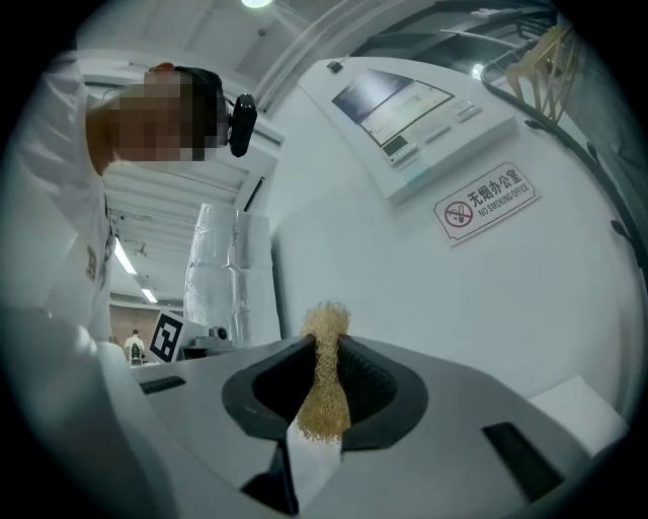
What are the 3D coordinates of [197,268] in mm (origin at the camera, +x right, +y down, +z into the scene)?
(-484, 31, 476)

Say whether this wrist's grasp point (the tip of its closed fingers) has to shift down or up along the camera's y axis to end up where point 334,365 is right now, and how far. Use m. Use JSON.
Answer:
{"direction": "down", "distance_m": 0.022}

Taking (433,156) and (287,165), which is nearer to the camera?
(433,156)

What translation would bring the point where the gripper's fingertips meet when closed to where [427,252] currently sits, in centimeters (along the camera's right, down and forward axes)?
(24.5, -7.0, 21.6)

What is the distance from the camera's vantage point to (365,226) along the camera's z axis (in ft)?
1.508

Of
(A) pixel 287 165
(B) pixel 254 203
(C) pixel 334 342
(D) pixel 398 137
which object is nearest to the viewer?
(C) pixel 334 342

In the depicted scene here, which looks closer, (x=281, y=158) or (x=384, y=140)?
(x=384, y=140)

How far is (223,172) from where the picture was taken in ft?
4.312

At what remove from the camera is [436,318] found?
28.3 cm

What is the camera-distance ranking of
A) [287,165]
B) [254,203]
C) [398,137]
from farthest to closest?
[254,203]
[287,165]
[398,137]

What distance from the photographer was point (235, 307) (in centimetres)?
50.1

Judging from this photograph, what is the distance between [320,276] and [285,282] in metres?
0.243

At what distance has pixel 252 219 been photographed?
74.5 cm

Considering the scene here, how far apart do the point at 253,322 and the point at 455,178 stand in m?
0.770

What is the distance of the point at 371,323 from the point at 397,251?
20.6 centimetres

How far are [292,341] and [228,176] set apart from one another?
190.5 centimetres

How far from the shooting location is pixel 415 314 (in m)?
0.318

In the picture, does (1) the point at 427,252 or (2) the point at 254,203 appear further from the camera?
(2) the point at 254,203

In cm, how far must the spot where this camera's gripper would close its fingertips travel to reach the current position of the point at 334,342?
1.5

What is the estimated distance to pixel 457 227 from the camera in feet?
0.917

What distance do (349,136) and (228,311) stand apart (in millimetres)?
818

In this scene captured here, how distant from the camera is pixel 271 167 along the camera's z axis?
46.46 inches

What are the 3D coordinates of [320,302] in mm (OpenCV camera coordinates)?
(-22, 151, 529)

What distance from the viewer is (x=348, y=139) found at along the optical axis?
0.518 meters

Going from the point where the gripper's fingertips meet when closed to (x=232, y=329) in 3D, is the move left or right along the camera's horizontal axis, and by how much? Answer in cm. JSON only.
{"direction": "left", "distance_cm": 32.0}

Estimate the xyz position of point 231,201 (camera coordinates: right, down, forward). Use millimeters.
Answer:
(-1182, -729, 1652)

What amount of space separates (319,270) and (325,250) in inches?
2.95
